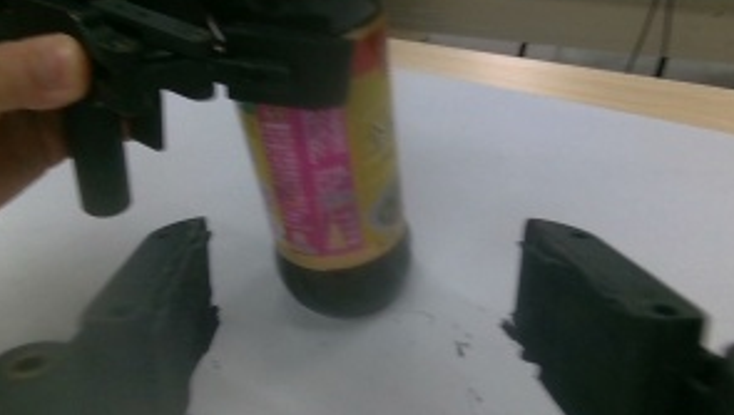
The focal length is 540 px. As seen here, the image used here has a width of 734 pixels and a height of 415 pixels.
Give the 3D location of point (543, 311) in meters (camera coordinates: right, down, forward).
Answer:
(0.028, 0.017, 0.090)

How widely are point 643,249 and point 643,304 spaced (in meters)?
0.221

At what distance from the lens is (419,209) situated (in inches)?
12.33

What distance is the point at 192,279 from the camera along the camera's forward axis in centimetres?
8.4

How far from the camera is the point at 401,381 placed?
0.727 ft

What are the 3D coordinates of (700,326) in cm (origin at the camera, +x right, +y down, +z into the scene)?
(4.0, 1.5, 7.0)

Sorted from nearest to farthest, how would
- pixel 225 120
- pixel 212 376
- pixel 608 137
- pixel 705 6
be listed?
pixel 212 376
pixel 608 137
pixel 225 120
pixel 705 6

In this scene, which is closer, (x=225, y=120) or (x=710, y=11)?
(x=225, y=120)

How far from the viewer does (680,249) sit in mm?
269

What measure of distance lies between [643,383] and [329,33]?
0.133 metres

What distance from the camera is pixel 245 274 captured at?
28.3 centimetres

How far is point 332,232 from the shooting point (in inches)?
8.48

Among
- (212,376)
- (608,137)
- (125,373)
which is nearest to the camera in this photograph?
(125,373)

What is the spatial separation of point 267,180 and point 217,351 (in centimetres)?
8.9

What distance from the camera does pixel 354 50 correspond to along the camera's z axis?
17.5 centimetres

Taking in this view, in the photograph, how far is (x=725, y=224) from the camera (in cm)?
28.0

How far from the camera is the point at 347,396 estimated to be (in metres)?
0.218

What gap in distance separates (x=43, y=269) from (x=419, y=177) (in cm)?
23.3

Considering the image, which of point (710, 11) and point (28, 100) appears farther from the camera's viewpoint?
point (710, 11)

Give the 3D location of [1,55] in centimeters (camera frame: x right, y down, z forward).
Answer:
(-10.8, -4.5, 15.0)

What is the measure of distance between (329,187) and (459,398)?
9.7 cm

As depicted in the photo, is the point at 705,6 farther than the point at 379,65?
Yes

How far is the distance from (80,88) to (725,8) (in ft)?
4.910
